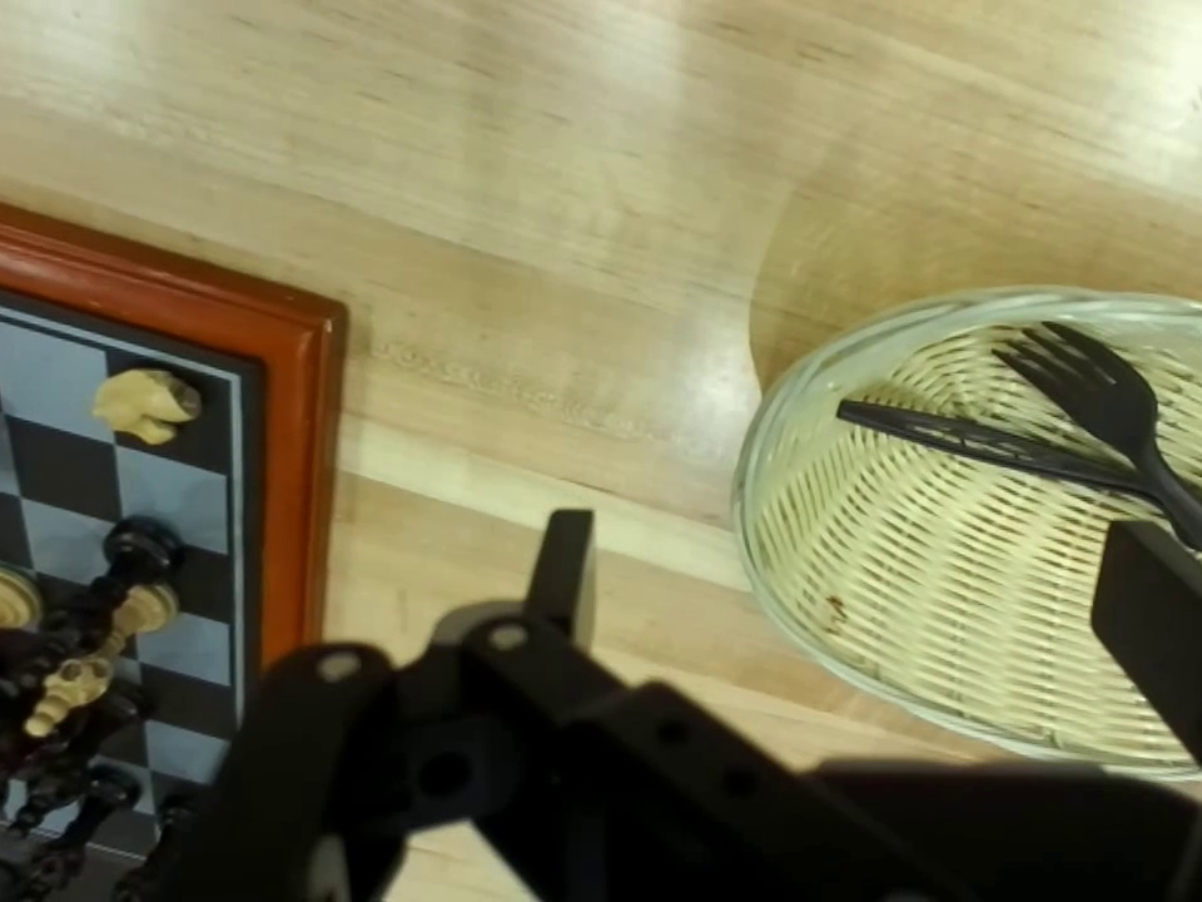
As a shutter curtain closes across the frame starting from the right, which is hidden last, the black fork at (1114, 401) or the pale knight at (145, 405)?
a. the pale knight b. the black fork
a
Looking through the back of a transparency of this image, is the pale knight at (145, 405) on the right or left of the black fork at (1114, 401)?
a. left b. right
b
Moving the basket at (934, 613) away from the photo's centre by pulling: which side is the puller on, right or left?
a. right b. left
a
